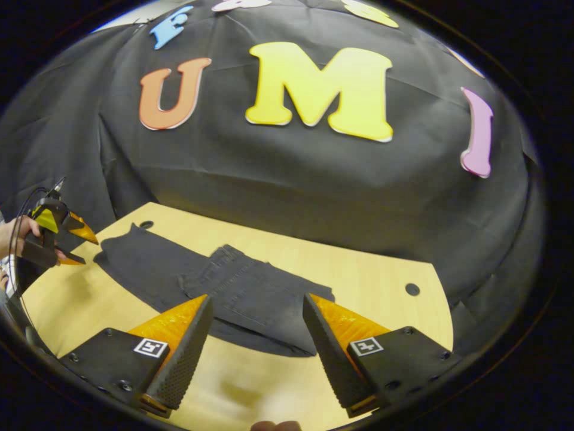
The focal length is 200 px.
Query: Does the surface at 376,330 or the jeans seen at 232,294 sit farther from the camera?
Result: jeans seen at 232,294
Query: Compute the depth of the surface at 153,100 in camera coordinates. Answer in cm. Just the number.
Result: 42.8
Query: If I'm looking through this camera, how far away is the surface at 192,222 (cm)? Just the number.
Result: 59.7
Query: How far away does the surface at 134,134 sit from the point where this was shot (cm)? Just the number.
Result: 48.5
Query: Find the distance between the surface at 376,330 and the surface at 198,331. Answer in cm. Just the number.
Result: 11.0
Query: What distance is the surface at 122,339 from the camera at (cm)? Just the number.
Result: 4.7
